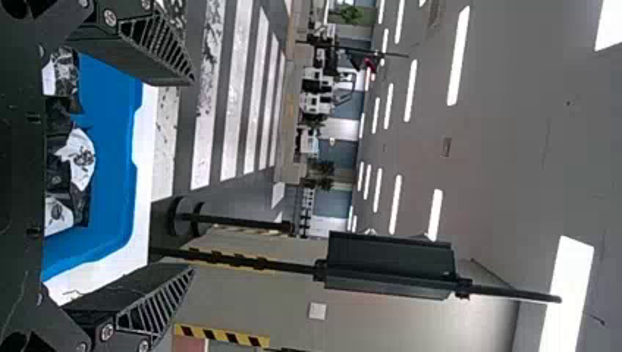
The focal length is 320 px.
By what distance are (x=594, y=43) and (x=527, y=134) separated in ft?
2.570

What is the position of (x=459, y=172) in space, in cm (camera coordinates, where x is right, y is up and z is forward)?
(181.1, 3.1, 385.7)

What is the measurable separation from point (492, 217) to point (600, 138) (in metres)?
1.269

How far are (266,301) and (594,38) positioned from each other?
2.974 metres

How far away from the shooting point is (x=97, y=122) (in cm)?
45.0

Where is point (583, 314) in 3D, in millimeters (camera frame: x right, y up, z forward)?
(1587, -818, 1838)

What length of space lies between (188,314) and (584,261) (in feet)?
9.201

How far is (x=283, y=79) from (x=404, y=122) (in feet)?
8.994

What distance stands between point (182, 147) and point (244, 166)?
1934 mm

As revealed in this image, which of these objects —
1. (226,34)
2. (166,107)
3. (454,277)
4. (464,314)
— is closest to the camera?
(454,277)

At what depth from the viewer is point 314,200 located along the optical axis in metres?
11.752

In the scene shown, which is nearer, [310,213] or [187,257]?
[187,257]

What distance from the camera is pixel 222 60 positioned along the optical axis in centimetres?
304.8

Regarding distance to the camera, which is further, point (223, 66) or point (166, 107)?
point (223, 66)

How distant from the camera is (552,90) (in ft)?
7.925

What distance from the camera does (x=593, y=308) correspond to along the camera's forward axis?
5.866ft

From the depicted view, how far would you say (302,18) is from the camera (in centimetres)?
681.2

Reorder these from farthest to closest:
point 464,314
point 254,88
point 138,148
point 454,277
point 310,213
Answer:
point 310,213 → point 254,88 → point 464,314 → point 454,277 → point 138,148

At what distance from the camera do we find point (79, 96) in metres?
0.448

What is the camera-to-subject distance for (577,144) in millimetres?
2094

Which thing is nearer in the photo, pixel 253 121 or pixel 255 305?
pixel 255 305

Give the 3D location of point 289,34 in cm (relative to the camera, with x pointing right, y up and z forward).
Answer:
(-44.7, 291.1, 654.9)

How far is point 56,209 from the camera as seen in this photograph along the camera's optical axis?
39.5 centimetres
